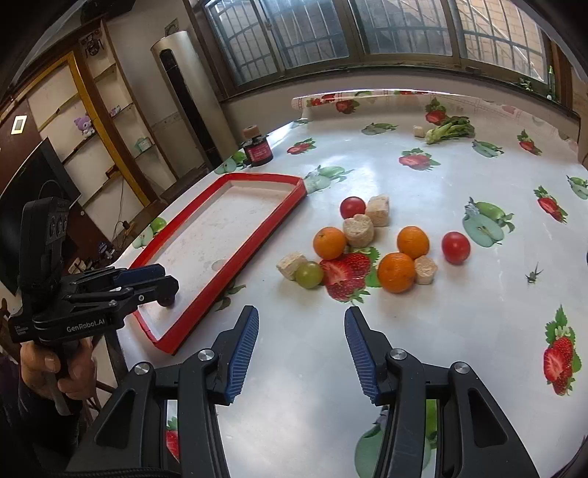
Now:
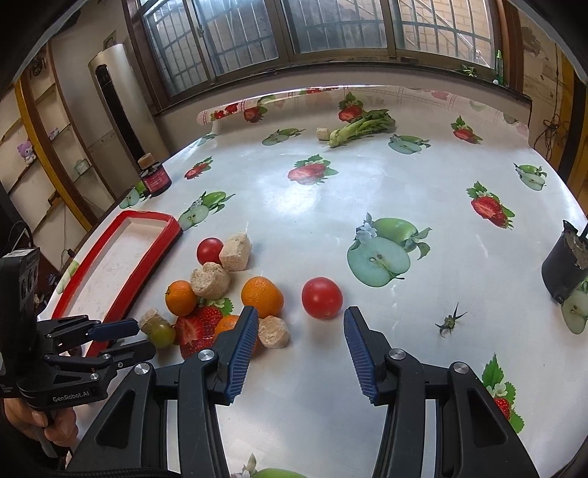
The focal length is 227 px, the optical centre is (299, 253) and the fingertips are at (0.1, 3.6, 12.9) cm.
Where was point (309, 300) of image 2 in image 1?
[449, 247]
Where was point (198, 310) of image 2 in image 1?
[344, 256]
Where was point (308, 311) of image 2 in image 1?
[446, 257]
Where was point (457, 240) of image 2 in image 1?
[531, 224]
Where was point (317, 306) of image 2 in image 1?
[457, 250]
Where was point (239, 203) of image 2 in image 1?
[359, 177]
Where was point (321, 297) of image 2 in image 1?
[459, 245]
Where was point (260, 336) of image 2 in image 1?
[417, 270]
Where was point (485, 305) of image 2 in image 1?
[553, 270]
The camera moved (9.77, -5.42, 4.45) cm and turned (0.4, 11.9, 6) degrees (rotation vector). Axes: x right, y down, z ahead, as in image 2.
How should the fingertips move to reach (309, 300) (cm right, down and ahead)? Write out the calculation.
Same point in image 1: (449, 247)
Lens distortion: too large to triangulate
Depth by eye ≈ 16.7 cm
Right of the camera = (x - centre x) * depth / focal length = (309 - 299) * 16.7 / 227 = 0.7 cm
Down from the camera = (y - centre y) * depth / focal length = (300 - 253) * 16.7 / 227 = 3.5 cm
Offset = (right, down, depth) - fingertips = (0.7, 3.5, 16.7) - (0.1, 3.6, 12.9) = (0.6, -0.1, 3.8) cm
Between the fingers? no
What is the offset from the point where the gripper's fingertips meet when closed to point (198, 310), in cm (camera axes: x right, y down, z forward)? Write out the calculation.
Same point in image 1: (344, 256)
Lens distortion: too large to triangulate
Depth by eye ≈ 20.6 cm
Right of the camera ≈ -10.1 cm
Down from the camera ≈ 5.7 cm
Offset = (right, down, depth) - fingertips = (-10.1, 5.7, 20.6) - (0.1, 3.6, 12.9) = (-10.2, 2.1, 7.7) cm
Between the fingers? no
